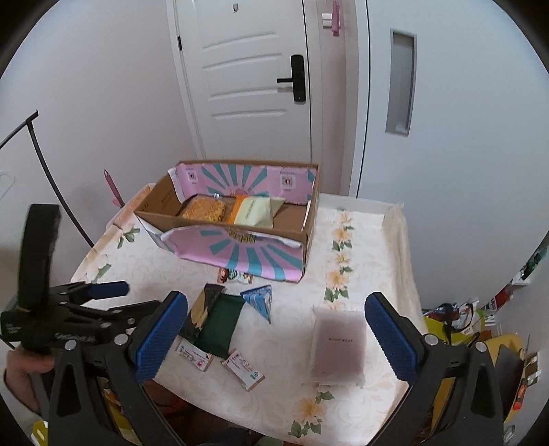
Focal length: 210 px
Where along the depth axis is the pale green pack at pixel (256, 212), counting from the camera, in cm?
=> 35.1
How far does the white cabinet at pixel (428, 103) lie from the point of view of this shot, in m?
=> 0.230
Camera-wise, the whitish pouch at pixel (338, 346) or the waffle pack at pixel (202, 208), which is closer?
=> whitish pouch
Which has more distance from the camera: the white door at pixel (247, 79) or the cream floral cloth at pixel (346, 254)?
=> white door
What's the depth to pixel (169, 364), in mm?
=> 224
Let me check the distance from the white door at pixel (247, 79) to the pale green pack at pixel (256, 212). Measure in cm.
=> 99.9
